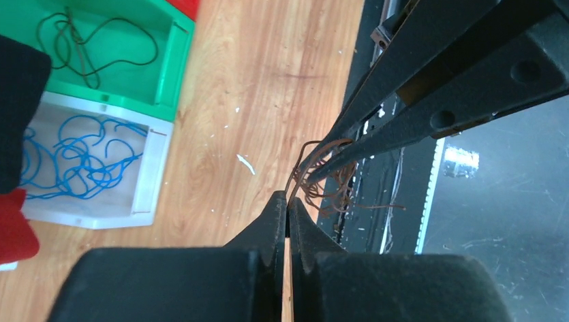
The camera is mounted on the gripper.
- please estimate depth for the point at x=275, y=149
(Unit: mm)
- 393 mm.
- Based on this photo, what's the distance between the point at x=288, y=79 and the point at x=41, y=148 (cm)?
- 30.4 cm.
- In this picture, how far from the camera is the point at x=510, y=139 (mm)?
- 456 mm.
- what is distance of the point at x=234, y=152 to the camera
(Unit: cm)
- 38.4 cm.
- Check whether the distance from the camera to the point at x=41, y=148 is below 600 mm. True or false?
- True.
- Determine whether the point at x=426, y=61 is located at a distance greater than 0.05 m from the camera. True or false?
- True.
